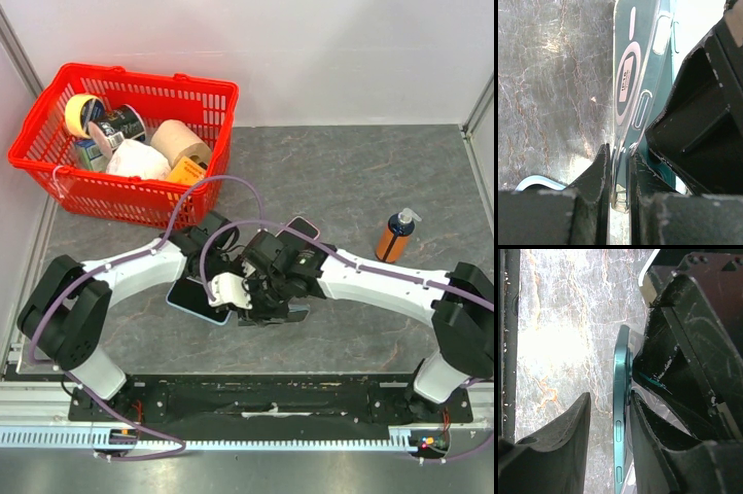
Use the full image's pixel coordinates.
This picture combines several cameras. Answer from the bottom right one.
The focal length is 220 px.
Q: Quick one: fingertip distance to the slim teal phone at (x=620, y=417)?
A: Around 0.6 inches, I'd say.
